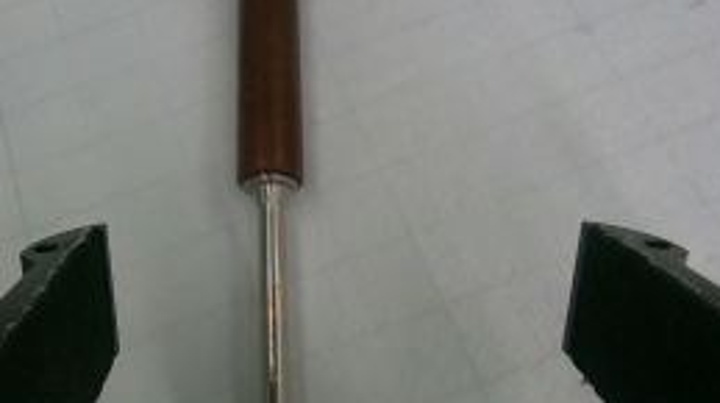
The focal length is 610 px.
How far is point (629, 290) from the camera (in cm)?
8.2
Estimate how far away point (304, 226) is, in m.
0.16
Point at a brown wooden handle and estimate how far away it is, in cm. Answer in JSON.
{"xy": [268, 90], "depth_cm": 15.7}
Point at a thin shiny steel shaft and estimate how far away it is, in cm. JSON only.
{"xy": [271, 187], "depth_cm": 15.4}
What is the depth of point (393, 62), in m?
0.17
